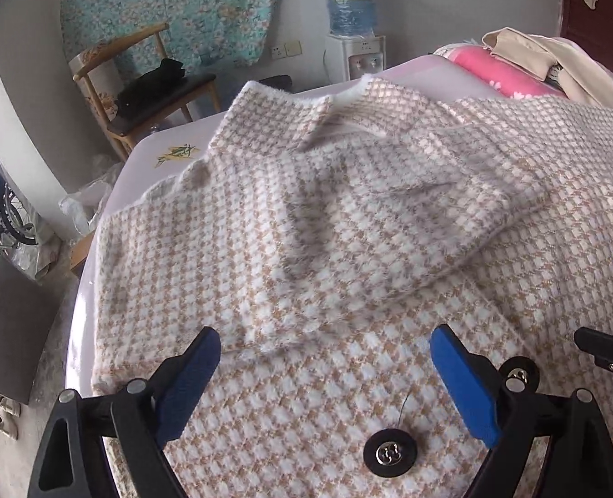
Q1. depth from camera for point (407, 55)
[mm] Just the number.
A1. 1367

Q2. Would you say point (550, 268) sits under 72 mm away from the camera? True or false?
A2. False

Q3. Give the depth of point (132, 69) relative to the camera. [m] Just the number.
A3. 1.04

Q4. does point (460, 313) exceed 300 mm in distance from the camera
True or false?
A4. False

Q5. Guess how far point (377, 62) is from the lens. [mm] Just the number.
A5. 1217

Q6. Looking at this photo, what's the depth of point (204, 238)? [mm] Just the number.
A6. 212

